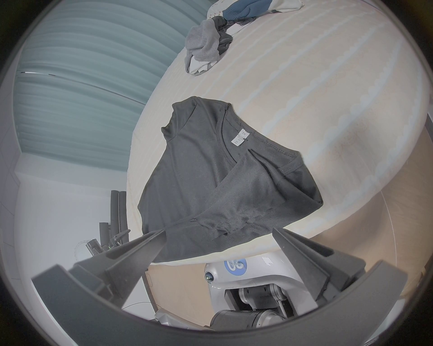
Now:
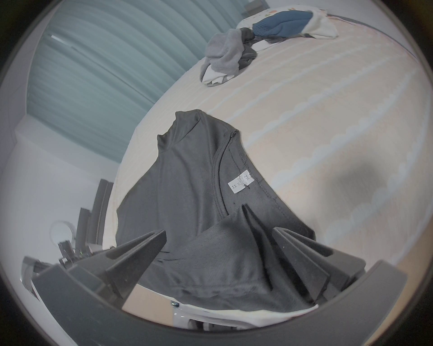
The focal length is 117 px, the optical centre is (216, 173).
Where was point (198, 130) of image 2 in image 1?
[197, 112]
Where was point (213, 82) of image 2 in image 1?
[199, 71]
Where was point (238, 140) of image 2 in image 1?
[232, 110]
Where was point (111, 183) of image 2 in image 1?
[122, 191]
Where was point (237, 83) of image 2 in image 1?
[220, 67]
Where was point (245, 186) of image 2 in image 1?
[244, 139]
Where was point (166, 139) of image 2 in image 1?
[170, 129]
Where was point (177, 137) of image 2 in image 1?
[180, 124]
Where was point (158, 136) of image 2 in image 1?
[162, 128]
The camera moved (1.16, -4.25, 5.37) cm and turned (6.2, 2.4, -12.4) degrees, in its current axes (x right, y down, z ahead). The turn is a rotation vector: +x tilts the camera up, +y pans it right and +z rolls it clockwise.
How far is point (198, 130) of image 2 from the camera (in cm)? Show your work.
Same point in image 1: (197, 112)
Lens distortion: too large to triangulate
Estimated depth ≈ 26.0 cm
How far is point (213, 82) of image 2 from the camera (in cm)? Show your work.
Same point in image 1: (199, 71)
Lens distortion: too large to triangulate
Estimated depth ≈ 31.3 cm
